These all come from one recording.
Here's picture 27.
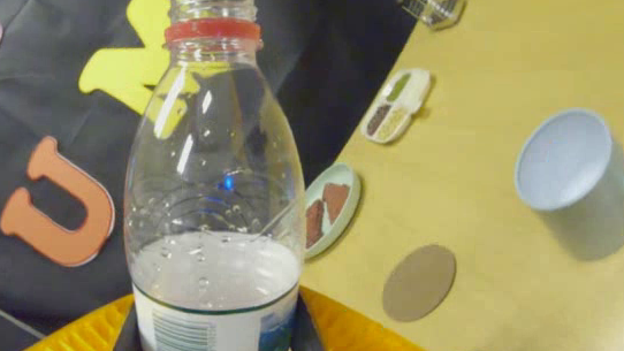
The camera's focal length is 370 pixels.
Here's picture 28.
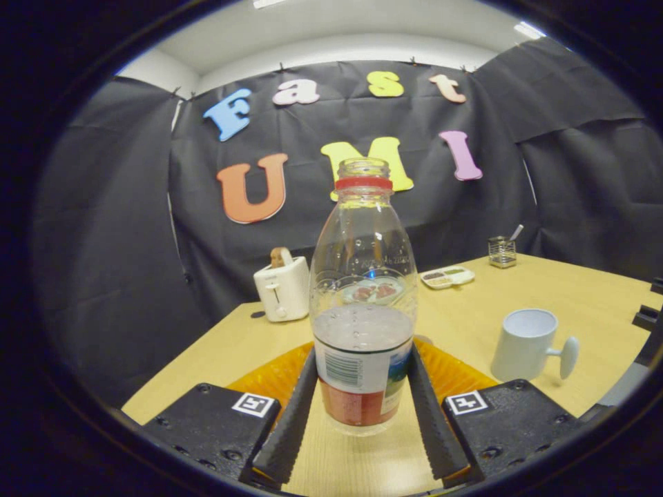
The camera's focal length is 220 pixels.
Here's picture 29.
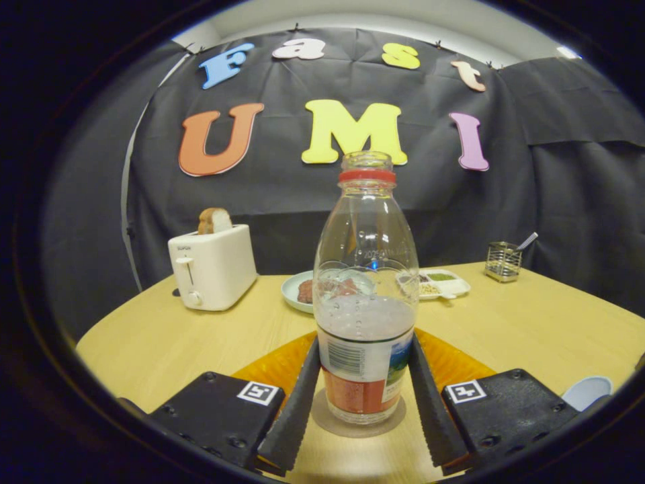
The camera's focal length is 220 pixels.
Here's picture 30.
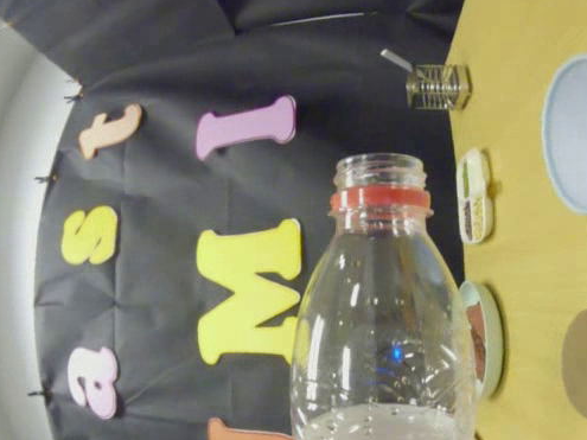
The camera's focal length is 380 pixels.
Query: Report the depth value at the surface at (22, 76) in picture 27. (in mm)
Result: 683
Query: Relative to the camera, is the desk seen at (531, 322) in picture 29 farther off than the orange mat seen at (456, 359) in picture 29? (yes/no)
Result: Yes
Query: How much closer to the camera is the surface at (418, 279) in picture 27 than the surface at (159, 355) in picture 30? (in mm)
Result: 508
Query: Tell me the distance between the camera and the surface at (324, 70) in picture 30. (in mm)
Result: 920
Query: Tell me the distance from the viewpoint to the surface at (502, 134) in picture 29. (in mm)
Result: 586
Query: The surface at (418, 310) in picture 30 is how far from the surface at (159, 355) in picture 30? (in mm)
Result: 914
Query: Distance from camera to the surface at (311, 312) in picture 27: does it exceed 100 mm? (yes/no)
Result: Yes
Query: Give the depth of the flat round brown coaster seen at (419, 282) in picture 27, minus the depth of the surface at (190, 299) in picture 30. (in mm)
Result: -529
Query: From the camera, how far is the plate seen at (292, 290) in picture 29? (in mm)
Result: 463
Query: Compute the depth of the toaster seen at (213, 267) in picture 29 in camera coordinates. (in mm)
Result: 381
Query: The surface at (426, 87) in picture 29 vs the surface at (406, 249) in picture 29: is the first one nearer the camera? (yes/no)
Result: No
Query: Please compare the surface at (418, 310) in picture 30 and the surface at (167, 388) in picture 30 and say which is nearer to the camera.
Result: surface at (418, 310) in picture 30
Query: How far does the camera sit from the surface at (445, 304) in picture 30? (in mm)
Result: 97
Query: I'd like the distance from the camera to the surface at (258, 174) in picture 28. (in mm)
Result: 868
